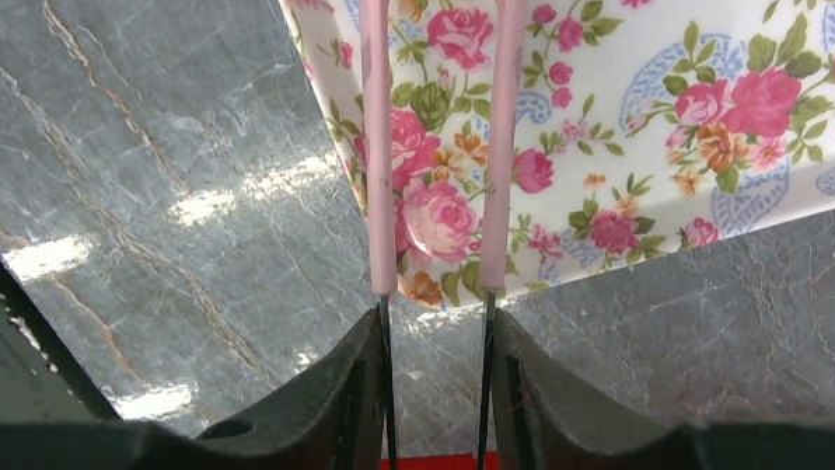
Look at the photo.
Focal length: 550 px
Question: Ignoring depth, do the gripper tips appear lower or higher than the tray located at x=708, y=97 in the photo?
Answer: The gripper tips are lower in the photo.

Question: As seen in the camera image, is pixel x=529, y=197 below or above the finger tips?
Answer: Pixel x=529, y=197 appears above the finger tips in the camera image.

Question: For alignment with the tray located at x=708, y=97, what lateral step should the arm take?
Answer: 88 mm right or so.

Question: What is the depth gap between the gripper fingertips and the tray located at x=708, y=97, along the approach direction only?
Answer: About 71 mm, forward only.

